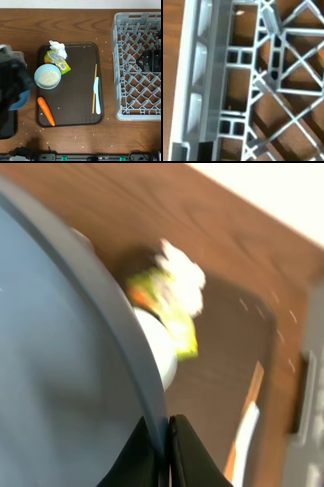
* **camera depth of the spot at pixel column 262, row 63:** 34.9 centimetres
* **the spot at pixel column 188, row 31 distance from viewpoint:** 27.0 centimetres
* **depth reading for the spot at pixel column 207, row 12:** 30.1 centimetres
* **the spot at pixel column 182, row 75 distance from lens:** 26.7 centimetres
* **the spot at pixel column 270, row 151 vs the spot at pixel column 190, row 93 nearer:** the spot at pixel column 190, row 93
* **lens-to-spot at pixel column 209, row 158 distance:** 33.9 centimetres
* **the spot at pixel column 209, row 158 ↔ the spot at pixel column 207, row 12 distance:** 13.4 centimetres
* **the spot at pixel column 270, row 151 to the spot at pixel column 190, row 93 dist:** 10.9 centimetres
